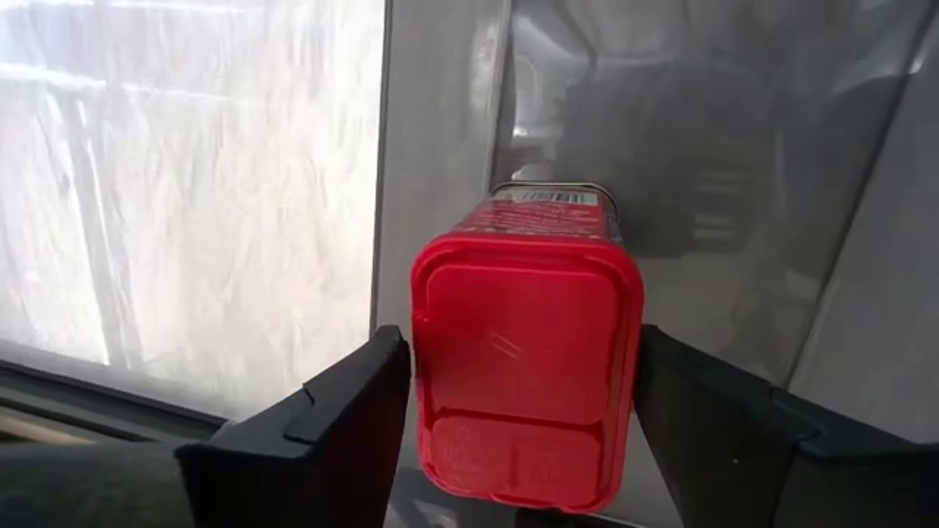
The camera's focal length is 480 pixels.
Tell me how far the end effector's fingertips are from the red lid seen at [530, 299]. about 2.3 cm
